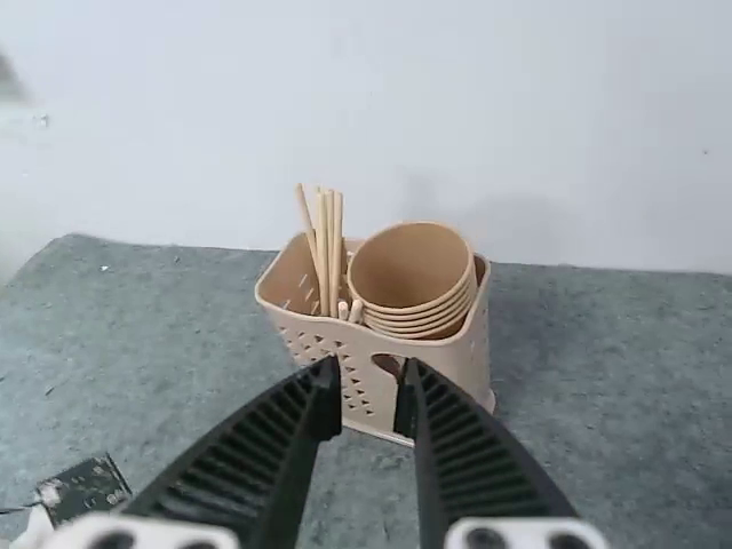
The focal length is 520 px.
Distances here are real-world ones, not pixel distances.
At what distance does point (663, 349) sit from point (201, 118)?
46.3 centimetres

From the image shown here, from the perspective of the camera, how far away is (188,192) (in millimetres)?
610

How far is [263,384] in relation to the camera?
1.556 feet

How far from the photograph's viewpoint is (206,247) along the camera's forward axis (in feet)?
2.098

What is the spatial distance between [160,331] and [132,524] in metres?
0.525

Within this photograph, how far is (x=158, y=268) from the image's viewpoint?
25.23 inches

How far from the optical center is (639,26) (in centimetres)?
36.0

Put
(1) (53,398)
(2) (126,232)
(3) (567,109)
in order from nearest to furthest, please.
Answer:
1. (3) (567,109)
2. (1) (53,398)
3. (2) (126,232)

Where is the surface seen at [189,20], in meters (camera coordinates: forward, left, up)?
(0.446, 0.146, 0.214)

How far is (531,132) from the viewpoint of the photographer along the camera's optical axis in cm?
44.0

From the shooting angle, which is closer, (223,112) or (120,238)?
(223,112)

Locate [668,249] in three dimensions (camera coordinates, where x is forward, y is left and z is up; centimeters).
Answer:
(47.4, -27.9, 1.9)

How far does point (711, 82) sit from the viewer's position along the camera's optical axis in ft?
1.221

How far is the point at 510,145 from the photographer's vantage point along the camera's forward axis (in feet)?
1.490

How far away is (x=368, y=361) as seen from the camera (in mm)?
334

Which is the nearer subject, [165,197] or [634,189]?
[634,189]

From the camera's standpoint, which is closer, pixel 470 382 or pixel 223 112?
pixel 470 382

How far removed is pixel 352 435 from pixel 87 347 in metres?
0.333

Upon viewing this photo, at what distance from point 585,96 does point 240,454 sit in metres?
0.406

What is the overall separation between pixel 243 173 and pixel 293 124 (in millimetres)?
97

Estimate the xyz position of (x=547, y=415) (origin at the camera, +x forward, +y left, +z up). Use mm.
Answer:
(388, -139, -108)

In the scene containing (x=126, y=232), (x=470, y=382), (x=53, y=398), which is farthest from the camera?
(x=126, y=232)
